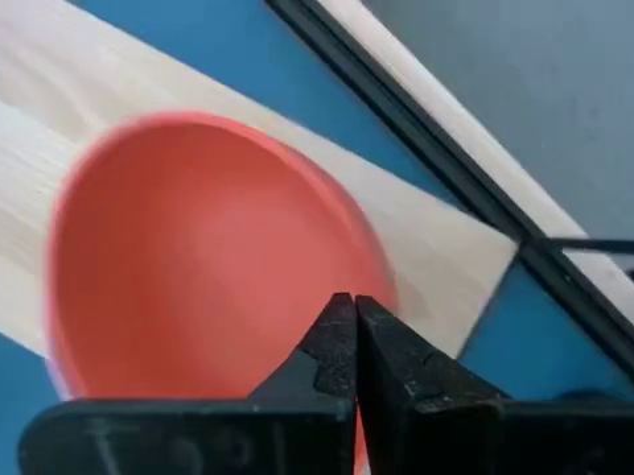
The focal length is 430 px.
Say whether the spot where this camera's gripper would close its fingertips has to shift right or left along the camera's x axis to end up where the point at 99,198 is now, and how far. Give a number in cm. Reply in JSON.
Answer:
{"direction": "left", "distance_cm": 9.0}

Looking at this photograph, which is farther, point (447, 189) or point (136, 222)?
point (447, 189)

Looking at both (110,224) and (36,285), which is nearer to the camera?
(110,224)

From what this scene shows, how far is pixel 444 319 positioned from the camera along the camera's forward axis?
23.9 centimetres

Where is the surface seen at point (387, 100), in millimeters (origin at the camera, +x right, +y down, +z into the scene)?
(43, -83, 262)

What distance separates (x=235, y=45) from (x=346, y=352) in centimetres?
26.4

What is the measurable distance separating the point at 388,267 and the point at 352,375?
0.176m

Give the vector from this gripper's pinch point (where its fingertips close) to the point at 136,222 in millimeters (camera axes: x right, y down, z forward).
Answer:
(-81, -25, 60)

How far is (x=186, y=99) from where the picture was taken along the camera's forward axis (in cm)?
24.3

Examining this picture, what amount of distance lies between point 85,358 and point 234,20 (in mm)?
230

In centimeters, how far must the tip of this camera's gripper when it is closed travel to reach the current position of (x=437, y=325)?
14.5

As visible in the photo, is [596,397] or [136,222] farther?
[596,397]

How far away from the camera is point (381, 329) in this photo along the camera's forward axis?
82 mm

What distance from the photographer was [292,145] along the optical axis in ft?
0.782

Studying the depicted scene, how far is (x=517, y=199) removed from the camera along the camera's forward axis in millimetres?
263

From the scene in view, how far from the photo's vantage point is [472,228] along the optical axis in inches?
9.38

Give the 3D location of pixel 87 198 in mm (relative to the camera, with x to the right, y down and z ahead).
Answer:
(-84, -14, 155)

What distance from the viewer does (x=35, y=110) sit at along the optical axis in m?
0.250

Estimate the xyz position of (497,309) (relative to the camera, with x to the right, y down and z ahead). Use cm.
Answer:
(11.9, 4.8, 28.4)

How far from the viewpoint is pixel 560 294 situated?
0.272 m

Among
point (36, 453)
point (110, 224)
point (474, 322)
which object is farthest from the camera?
point (474, 322)

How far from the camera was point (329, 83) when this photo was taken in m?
0.279

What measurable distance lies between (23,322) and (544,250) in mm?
320

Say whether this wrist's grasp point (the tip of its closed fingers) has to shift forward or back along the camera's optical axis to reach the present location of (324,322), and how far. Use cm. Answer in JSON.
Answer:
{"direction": "back", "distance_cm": 2.3}

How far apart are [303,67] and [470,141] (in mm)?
117

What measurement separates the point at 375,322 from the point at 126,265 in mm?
126

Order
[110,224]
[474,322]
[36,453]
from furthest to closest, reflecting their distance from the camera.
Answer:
[474,322], [110,224], [36,453]
